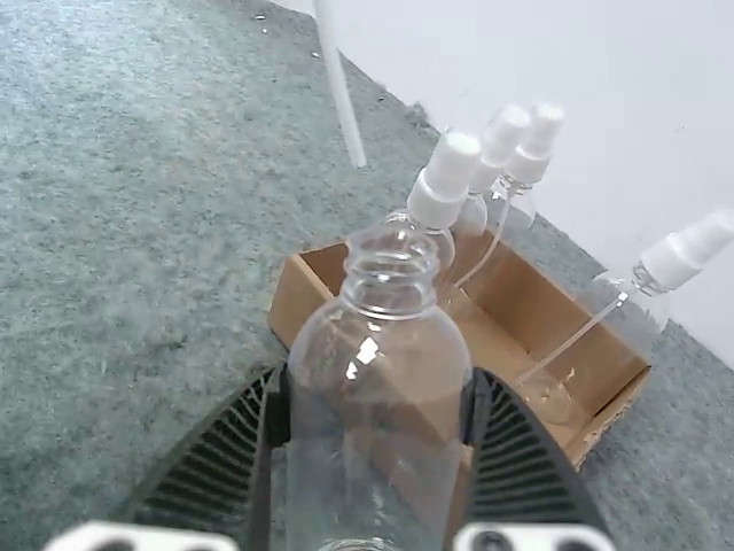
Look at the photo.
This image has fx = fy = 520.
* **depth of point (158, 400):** 0.235 metres
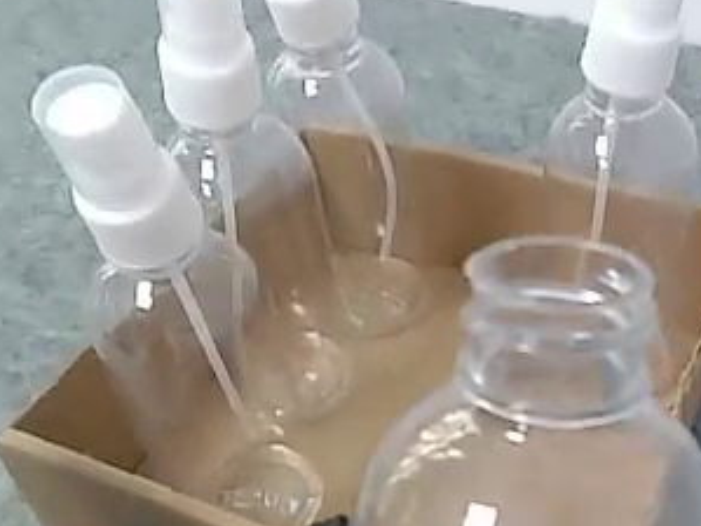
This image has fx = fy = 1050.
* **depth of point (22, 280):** 0.405 metres
